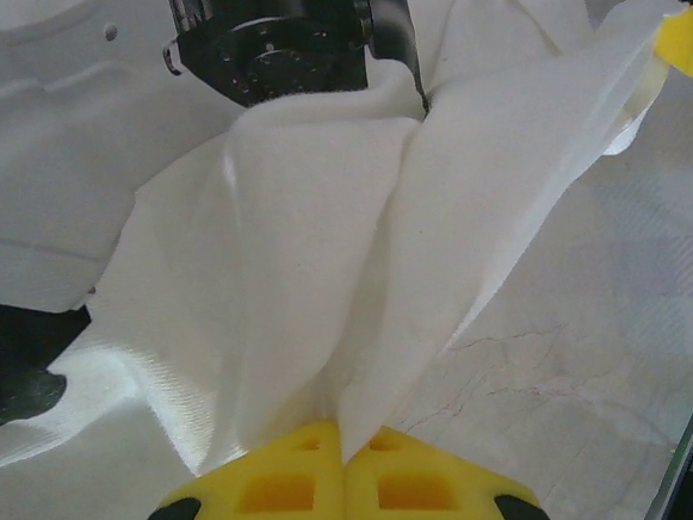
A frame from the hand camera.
Operator: Is it the spot at (268, 78) or the spot at (178, 379) that's farther from the camera?
Robot: spot at (268, 78)
Operator: Which is at less depth: the spot at (574, 482) or the spot at (338, 261)?
Robot: spot at (338, 261)
Operator: Is the distance from the camera to the spot at (496, 260) greater than the distance to the spot at (372, 500)?
Robot: yes
Operator: Estimate the distance that separates the spot at (348, 36) and the spot at (372, 500). Give it in inches. Round it. Leave out the unit.
Robot: 5
